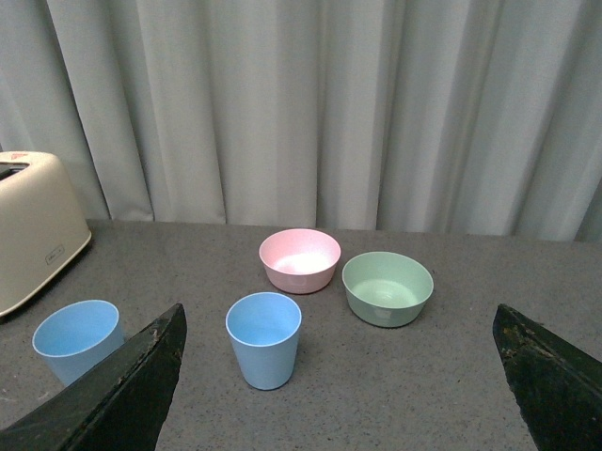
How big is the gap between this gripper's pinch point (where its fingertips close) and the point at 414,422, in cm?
33.5

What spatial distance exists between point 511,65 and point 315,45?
11.98 inches

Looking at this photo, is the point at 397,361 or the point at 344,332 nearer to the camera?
the point at 397,361

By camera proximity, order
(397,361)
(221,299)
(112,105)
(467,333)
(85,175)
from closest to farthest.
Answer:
(397,361)
(467,333)
(221,299)
(112,105)
(85,175)

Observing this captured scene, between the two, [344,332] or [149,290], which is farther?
[149,290]

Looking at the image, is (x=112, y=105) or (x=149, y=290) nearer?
(x=149, y=290)

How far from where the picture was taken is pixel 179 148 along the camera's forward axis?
62.9 cm

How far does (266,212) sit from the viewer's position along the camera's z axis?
70.8 cm

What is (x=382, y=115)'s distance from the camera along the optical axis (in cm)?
60.3

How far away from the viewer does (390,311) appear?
0.450m

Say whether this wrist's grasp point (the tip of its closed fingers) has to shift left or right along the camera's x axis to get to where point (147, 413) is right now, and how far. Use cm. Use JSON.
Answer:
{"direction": "left", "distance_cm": 4.1}

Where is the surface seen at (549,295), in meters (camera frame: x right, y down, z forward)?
(0.359, 0.095, 0.538)

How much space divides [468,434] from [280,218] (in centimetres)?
46.0

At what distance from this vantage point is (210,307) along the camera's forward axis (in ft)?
1.689

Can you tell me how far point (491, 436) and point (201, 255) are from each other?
0.466 meters

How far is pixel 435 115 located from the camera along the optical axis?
0.607 meters

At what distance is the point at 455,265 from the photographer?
60.1 centimetres

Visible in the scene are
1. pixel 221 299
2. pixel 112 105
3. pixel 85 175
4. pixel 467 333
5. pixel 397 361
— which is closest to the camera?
pixel 397 361

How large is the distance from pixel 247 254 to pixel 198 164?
179 mm

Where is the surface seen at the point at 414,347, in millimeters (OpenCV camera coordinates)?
(137, 142, 453)

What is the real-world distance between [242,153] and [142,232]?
236 millimetres

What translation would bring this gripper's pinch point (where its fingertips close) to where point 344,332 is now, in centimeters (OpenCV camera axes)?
(4.7, 10.7, 37.4)

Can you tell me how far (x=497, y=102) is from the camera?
607mm

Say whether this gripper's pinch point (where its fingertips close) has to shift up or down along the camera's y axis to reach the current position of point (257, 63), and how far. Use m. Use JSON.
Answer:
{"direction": "up", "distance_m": 0.276}

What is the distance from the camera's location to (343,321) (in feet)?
1.609

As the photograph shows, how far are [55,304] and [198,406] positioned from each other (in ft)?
0.940

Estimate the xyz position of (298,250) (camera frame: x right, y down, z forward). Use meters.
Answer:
(-0.005, 0.033, 0.610)
